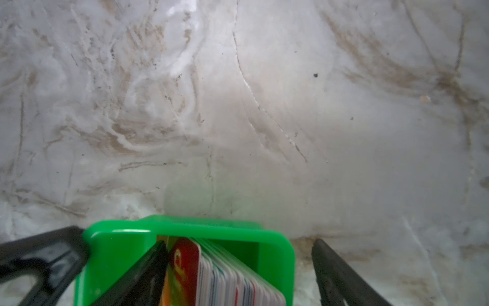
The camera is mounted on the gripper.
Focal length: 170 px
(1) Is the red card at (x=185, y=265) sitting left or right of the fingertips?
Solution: I'm going with left.
